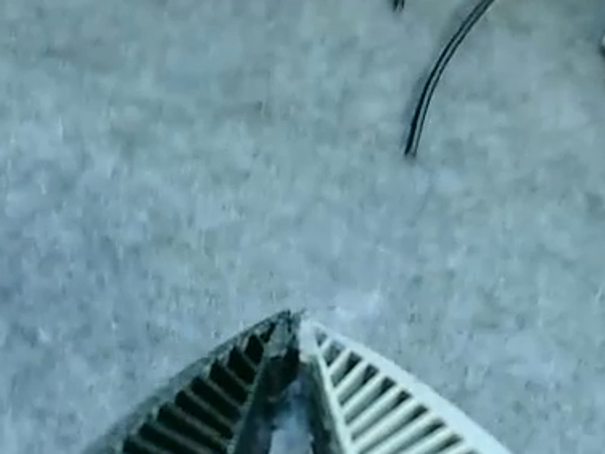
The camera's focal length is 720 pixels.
Determine the distance from pixel (x=486, y=382) to pixel (x=250, y=100). (in centimetres) Return JSON.
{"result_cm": 11.0}
Determine the distance from pixel (x=422, y=21) to pixel (x=578, y=155). (in centimetres) Return JSON.
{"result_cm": 6.9}
Determine the distance from pixel (x=356, y=276) to pixel (x=37, y=412). (in centimetres) Return JSON.
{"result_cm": 9.0}
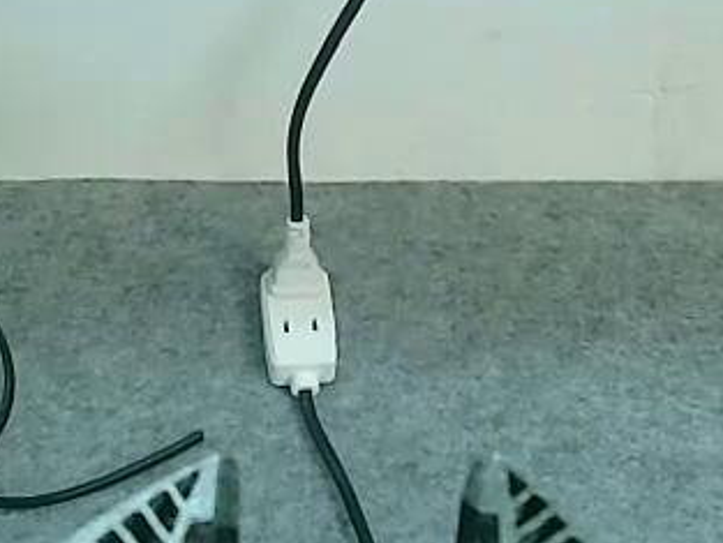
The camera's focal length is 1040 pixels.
Determine the distance from pixel (x=160, y=1) to pixel (x=659, y=507). (in centimetres) Return JSON.
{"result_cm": 30.5}
Determine the distance from pixel (x=562, y=460) to pixel (x=215, y=266). (in centimetres) Return JSON.
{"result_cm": 18.6}
Determine the distance from pixel (x=75, y=278) to pixel (x=137, y=93). (in centimetres) Return JSON.
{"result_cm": 9.4}
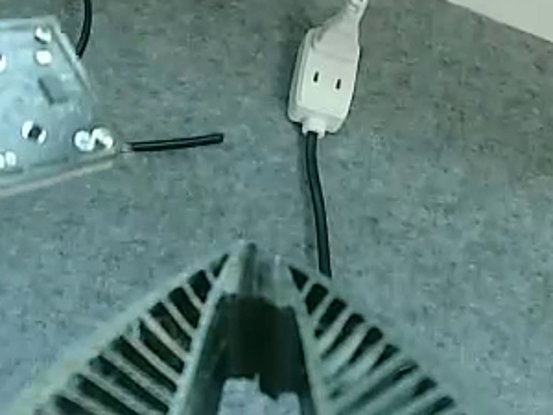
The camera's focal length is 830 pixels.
Determine the distance from pixel (x=233, y=120) to pixel (x=528, y=155). (in centimetres) Return JSON.
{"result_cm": 17.8}
Determine the distance from pixel (x=358, y=412) to pixel (x=196, y=233). (in centimetres) Return JSON.
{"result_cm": 29.9}
Determine the distance from pixel (x=332, y=366) to pixel (x=190, y=32). (in centimetres) Return JSON.
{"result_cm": 36.9}
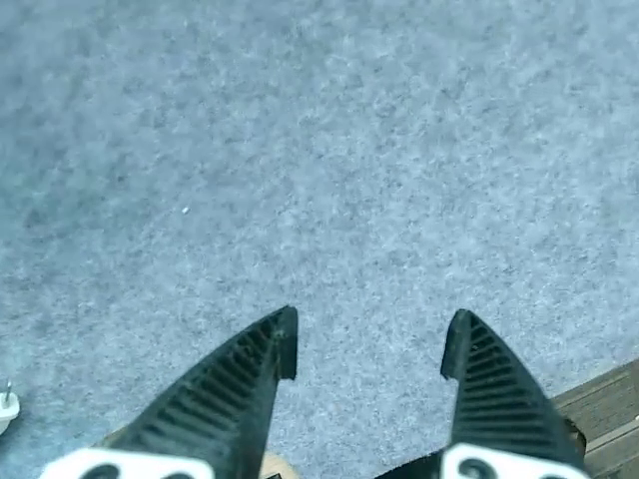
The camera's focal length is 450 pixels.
Determine the distance from pixel (x=174, y=173) to pixel (x=243, y=396). (in centimetres) Return JSON.
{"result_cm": 14.3}
Determine the distance from pixel (x=327, y=366) to pixel (x=623, y=336). (in centimetres) Return JSON.
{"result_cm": 17.0}
Determine the distance from pixel (x=586, y=81) to pixel (x=317, y=267). (in centimetres) Return JSON.
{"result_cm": 16.6}
